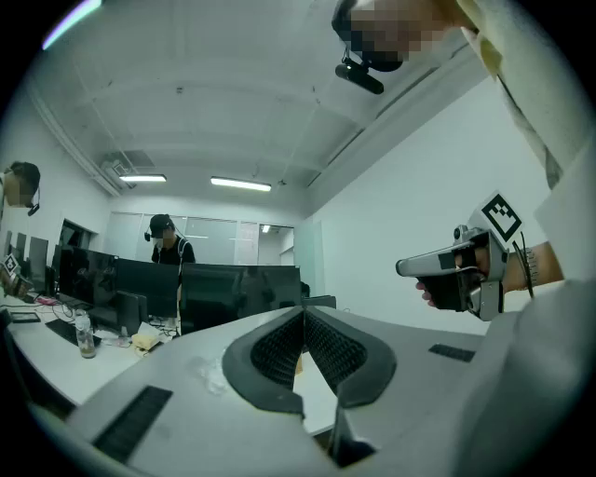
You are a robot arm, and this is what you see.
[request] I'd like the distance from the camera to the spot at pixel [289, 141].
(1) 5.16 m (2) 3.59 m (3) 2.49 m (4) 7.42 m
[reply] 3
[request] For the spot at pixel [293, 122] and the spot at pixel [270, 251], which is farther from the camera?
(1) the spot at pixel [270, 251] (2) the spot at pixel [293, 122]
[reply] 1
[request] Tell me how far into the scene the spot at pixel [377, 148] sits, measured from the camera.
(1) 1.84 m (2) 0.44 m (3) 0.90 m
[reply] 1
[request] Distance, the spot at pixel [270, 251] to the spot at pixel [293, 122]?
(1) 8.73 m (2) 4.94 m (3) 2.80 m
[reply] 3
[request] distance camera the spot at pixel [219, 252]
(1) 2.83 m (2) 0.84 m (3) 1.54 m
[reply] 1
